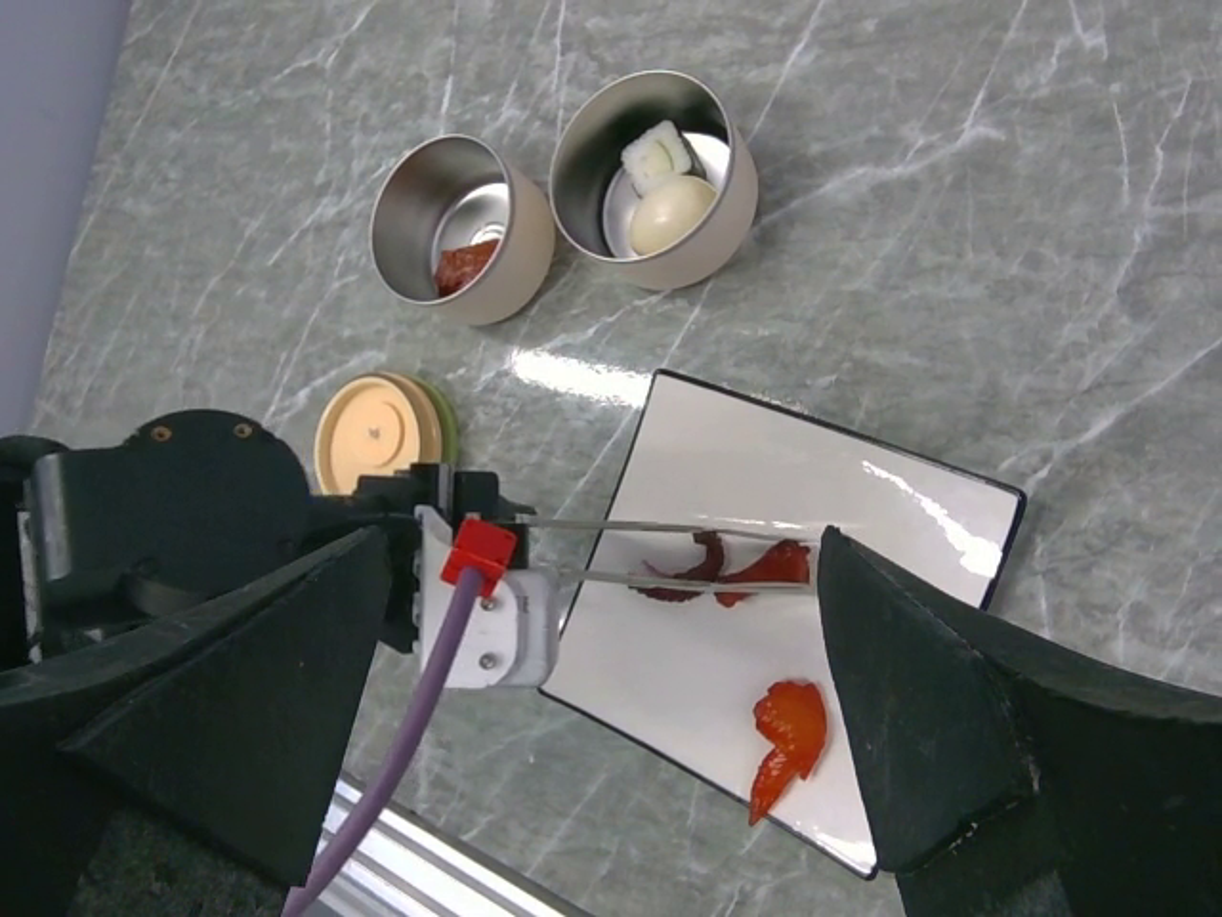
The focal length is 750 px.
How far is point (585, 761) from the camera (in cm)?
47.7
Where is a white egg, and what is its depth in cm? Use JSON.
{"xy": [676, 205], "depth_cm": 44.1}
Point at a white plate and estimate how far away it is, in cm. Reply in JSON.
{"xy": [673, 677], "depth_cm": 44.1}
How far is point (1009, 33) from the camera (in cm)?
41.3
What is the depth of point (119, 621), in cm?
22.1
